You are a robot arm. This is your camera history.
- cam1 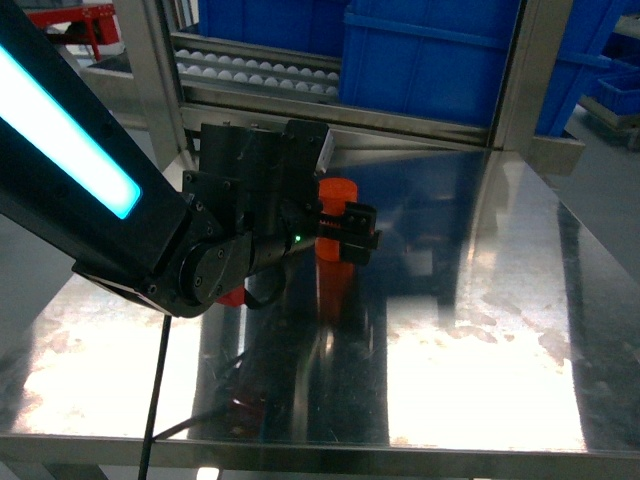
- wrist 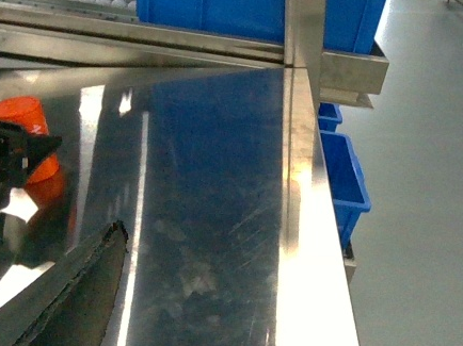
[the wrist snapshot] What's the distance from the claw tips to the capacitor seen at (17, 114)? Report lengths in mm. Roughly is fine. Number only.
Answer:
402
